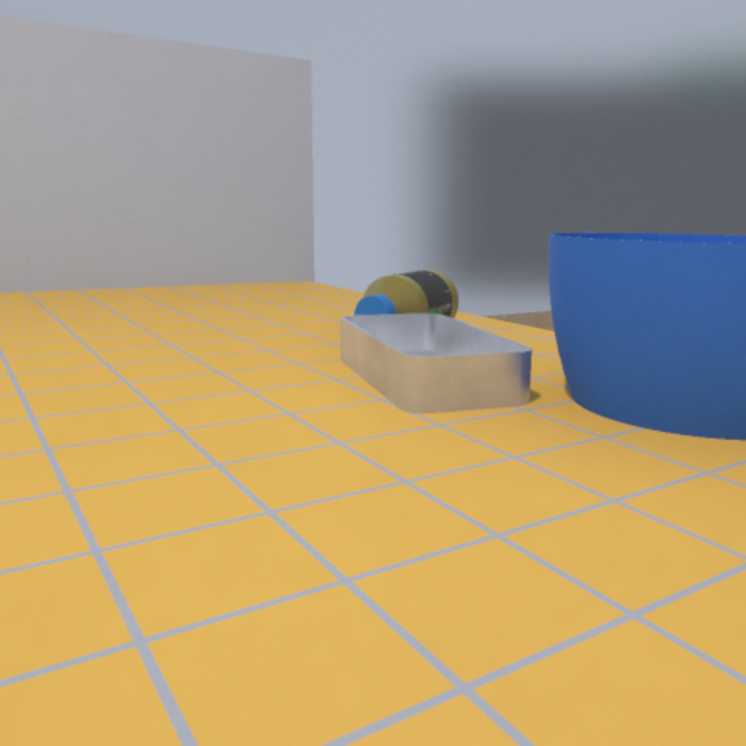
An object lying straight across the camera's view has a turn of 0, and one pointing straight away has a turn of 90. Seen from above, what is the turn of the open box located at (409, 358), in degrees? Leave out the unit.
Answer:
74
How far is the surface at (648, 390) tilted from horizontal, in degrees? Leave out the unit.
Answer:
73
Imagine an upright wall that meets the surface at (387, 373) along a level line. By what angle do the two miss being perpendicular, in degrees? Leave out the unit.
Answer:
90
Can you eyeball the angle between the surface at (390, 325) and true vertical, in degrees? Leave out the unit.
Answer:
0
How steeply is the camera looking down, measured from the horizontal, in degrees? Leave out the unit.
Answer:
13
